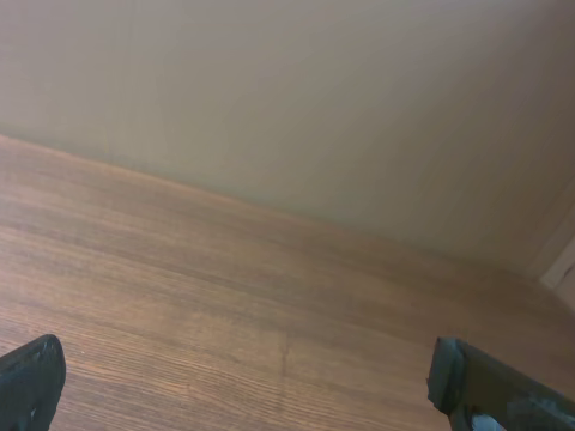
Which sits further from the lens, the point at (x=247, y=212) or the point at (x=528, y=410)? point at (x=247, y=212)
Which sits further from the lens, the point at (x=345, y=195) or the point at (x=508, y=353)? point at (x=345, y=195)
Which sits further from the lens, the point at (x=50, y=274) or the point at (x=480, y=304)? point at (x=480, y=304)
